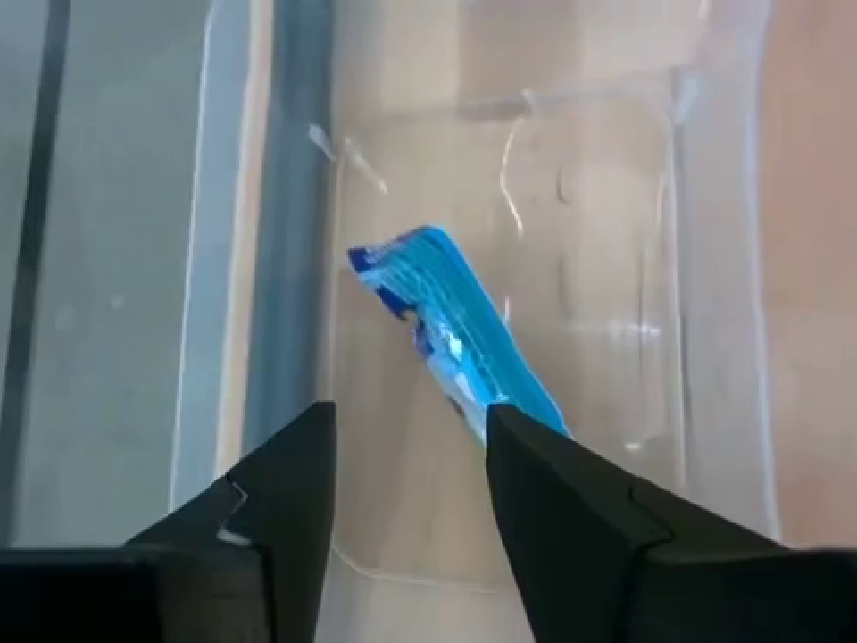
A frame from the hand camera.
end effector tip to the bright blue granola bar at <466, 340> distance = 69 mm
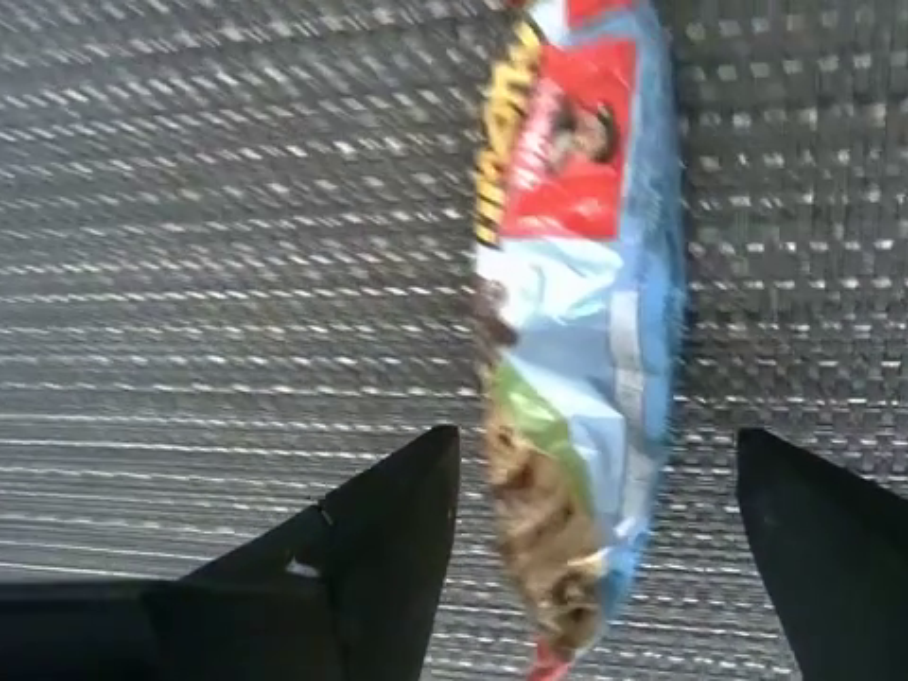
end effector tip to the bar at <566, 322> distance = 26 mm
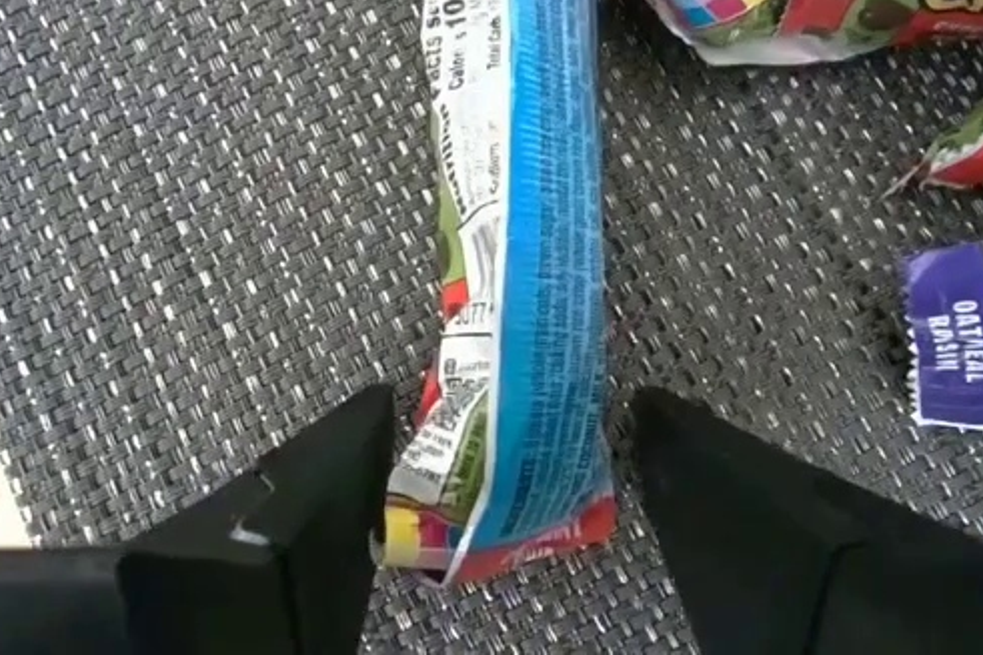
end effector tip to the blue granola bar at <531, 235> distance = 36 mm
